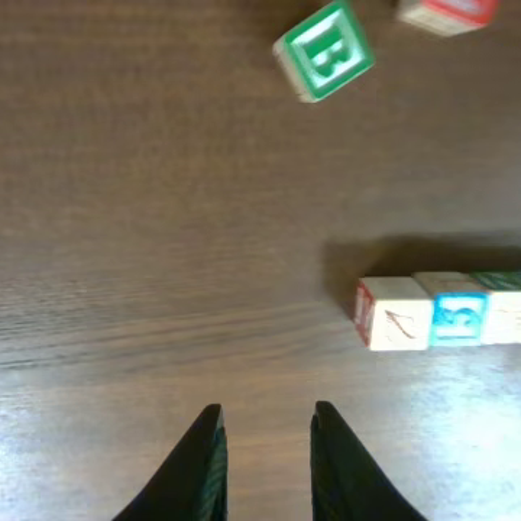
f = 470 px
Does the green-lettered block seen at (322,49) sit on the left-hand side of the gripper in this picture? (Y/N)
N
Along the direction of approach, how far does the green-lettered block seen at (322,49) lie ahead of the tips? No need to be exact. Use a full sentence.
To be level with the green-lettered block seen at (322,49), the gripper must still advance 138 mm.
